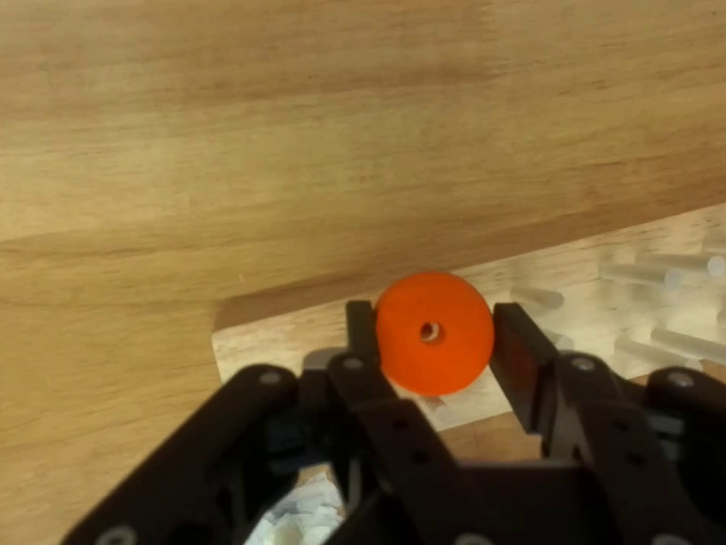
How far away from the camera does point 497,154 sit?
8.05 inches

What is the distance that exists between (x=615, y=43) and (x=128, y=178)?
0.181 m

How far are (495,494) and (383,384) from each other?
0.117 feet

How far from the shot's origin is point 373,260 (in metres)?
0.200

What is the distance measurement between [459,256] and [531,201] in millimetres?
33

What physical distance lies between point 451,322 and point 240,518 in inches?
3.30

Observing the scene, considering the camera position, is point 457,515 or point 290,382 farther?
point 290,382

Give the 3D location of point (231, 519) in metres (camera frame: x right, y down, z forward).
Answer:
(-0.023, 0.042, 0.094)

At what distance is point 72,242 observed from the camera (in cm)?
18.4

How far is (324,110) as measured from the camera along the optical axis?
19.5 cm

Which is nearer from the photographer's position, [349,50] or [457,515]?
[457,515]

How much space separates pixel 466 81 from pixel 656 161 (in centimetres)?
7.8

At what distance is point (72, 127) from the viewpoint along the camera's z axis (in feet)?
0.599

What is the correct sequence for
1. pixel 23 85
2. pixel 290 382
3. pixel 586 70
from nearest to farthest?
1. pixel 290 382
2. pixel 23 85
3. pixel 586 70

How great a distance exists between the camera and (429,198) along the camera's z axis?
0.202 meters

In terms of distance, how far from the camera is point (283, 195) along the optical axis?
194mm

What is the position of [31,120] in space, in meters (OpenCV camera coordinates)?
(-0.111, -0.051, 0.181)

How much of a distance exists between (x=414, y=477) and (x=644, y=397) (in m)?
0.066

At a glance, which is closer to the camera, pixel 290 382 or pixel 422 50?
pixel 290 382

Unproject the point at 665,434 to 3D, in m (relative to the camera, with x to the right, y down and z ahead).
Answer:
(0.062, 0.033, 0.118)

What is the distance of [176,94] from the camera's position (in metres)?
0.187

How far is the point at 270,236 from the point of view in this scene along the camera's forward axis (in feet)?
0.637

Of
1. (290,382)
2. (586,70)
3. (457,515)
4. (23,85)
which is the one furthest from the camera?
(586,70)
